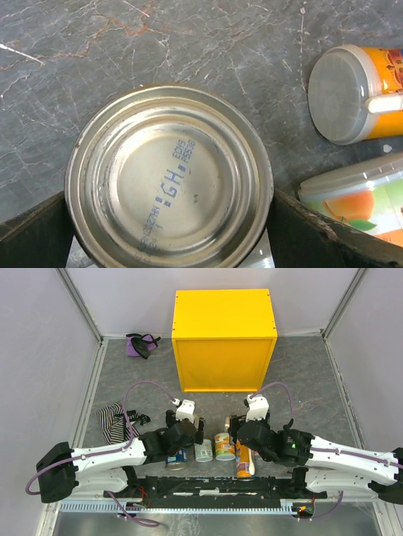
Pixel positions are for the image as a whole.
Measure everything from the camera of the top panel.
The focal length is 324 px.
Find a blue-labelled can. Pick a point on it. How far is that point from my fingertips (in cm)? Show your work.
Where the fingertips would meet: at (168, 197), depth ≈ 14.9 cm
Blue-labelled can: at (169, 185), depth ≈ 12.9 cm
Forward = object depth - fingertip depth = 12.9 - 14.9 = -2.0 cm
Right of the fingertips ≈ 0.1 cm
Down from the fingertips ≈ -0.7 cm
Total distance = √(forward² + right² + down²) = √((-2.0)² + 0.1² + (-0.7)²) = 2.1 cm
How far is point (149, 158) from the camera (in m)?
0.13
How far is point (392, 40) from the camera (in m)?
0.27
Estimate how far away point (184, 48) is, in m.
0.25
